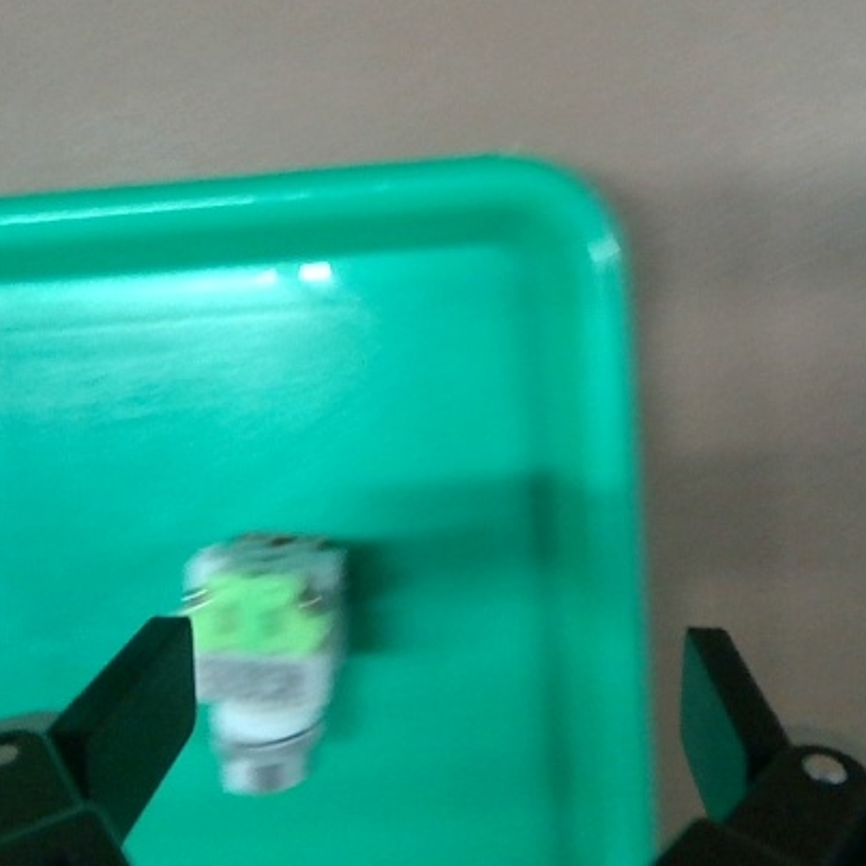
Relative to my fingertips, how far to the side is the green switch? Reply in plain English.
The left/right gap between the gripper fingers and the green switch measures 44 mm to the left.
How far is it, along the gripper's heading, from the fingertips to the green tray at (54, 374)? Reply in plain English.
Ignoring sideways offset, the green tray is ahead of the fingertips along the gripper's axis by 66 mm.
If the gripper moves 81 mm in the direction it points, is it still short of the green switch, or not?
No.
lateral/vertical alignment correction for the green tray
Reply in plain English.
The lateral and vertical move bringing the gripper in line with the green tray is 109 mm to the left and 53 mm up.
